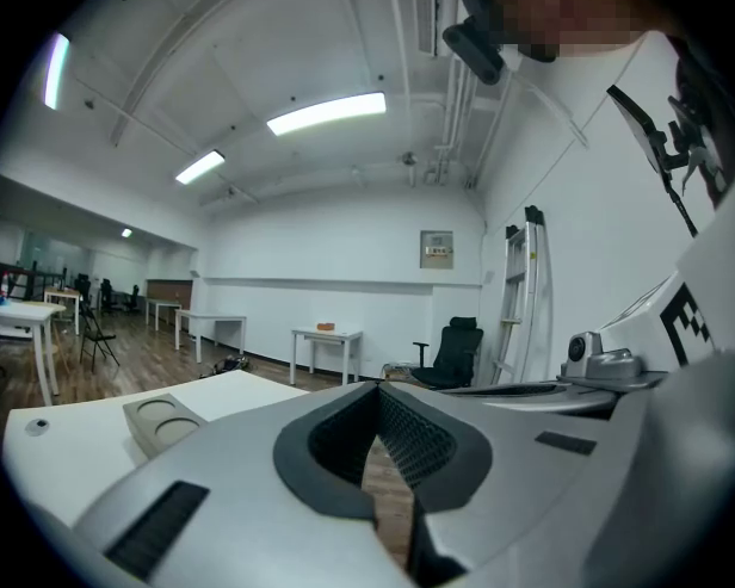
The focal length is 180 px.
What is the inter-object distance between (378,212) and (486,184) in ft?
5.175

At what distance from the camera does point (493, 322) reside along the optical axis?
173.0 cm

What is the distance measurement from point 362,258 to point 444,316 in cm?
137.6

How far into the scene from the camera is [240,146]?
1.905 m

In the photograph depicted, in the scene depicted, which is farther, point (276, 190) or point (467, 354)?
point (276, 190)

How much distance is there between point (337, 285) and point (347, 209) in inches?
46.83

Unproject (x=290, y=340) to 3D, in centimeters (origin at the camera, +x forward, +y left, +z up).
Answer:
(277.0, 124.4, -75.1)

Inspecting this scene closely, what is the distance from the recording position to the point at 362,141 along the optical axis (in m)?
1.984

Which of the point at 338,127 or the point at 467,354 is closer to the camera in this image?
the point at 467,354

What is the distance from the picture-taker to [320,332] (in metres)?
2.114

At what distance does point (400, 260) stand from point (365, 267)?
0.488m

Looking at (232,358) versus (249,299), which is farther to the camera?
(249,299)

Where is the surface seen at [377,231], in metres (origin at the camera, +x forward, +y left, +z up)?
(2.501, -0.141, 0.888)

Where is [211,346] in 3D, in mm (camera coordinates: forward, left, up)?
(2899, 3074, -1031)

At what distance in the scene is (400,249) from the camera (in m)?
2.409

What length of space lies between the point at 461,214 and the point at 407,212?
0.769 metres

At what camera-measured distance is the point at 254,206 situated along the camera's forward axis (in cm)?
309.5

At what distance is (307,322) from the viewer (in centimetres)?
272.9

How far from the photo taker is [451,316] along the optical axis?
7.227ft

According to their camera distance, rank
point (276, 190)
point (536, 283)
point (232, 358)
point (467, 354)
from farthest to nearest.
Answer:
point (276, 190), point (232, 358), point (467, 354), point (536, 283)

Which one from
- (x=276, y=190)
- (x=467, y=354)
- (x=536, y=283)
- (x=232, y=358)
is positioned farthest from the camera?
(x=276, y=190)

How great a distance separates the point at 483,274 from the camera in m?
2.061

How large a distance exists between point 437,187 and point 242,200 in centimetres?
369.3
